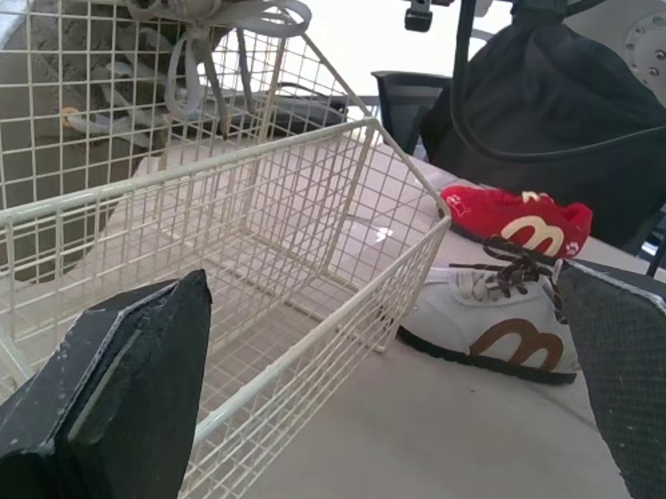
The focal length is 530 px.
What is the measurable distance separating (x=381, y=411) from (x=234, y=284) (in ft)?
0.472

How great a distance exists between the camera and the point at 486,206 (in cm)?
58.0

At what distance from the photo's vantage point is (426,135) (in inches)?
36.29

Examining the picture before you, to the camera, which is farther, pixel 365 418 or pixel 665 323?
pixel 365 418

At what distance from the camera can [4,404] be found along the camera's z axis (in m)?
0.062

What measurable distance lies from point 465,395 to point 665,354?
0.295m

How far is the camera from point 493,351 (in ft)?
1.228

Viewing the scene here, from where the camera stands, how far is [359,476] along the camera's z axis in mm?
266

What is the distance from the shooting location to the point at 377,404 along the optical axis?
0.318m

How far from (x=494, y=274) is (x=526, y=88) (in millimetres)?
516

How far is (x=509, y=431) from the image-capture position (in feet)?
1.069

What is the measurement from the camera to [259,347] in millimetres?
338

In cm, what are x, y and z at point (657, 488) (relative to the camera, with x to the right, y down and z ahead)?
(4.4, 3.2, 7.1)

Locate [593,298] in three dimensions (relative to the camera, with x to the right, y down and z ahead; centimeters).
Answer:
(4.4, 0.8, 8.9)

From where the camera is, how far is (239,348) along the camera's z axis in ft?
1.086

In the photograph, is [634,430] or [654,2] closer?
[634,430]

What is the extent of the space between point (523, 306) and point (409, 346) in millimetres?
85

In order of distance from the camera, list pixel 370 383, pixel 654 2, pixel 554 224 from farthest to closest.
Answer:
pixel 554 224
pixel 370 383
pixel 654 2

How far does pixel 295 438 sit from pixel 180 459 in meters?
0.208

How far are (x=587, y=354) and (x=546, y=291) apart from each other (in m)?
0.292

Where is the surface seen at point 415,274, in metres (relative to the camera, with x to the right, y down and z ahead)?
(0.054, 0.016, 0.346)

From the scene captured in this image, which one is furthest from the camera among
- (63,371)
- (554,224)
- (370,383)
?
(554,224)

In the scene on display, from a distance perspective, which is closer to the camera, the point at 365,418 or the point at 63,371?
the point at 63,371
